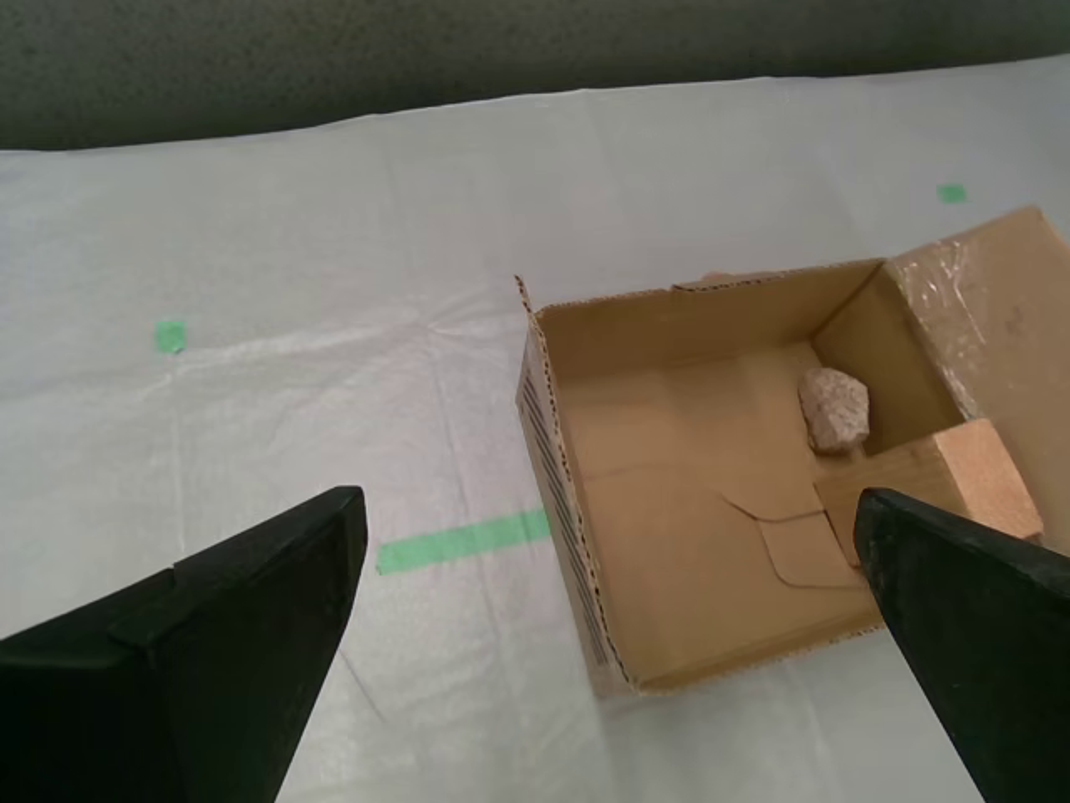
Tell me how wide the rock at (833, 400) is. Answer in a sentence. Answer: To fit around the rock at (833, 400), the fingers should spread 4.2cm.
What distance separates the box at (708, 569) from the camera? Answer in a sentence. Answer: Looking through the camera, the box at (708, 569) is about 41.9cm away.
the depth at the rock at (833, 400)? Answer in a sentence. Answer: The rock at (833, 400) has a depth from the camera of 44.4cm.
